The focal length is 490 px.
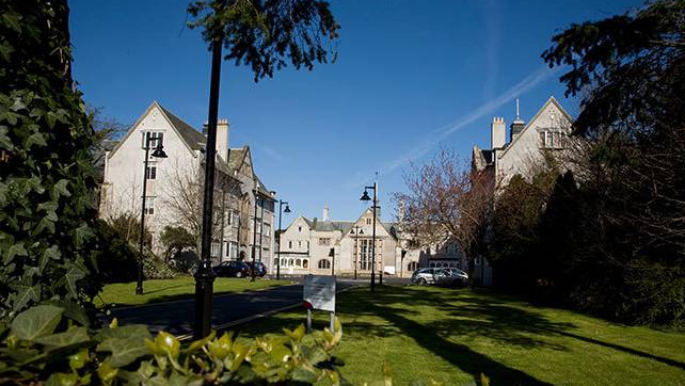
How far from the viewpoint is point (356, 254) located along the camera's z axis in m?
78.3

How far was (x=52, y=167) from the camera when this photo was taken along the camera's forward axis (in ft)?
9.22

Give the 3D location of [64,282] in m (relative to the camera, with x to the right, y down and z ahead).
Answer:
(-1.55, 0.50, 2.72)

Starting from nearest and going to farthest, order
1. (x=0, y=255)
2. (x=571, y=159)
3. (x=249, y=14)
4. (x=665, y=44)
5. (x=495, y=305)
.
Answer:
(x=0, y=255) < (x=249, y=14) < (x=665, y=44) < (x=495, y=305) < (x=571, y=159)

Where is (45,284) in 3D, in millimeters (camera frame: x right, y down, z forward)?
(-1615, 496, 2643)

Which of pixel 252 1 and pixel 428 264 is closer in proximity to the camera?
pixel 252 1

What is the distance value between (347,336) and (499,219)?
2401 centimetres

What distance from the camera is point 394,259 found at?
78.1 m

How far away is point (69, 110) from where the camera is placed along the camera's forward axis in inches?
121

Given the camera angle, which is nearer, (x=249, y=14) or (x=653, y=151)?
(x=249, y=14)

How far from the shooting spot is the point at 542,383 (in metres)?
7.58

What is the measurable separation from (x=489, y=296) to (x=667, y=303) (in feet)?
41.0

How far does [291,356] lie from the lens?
1.40 m

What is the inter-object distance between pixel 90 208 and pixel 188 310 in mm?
13886

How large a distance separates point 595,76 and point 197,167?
127 feet

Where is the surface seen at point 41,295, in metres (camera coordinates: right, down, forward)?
(-1.61, 0.55, 2.59)

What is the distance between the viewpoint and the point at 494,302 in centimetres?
2363

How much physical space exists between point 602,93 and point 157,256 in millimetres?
37139

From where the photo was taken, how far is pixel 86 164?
3.09 meters

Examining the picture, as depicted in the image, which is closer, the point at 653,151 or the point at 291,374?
the point at 291,374

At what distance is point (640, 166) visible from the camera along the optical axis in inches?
572

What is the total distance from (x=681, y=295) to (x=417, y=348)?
10.2m

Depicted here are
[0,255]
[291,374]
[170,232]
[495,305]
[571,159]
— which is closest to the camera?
[291,374]
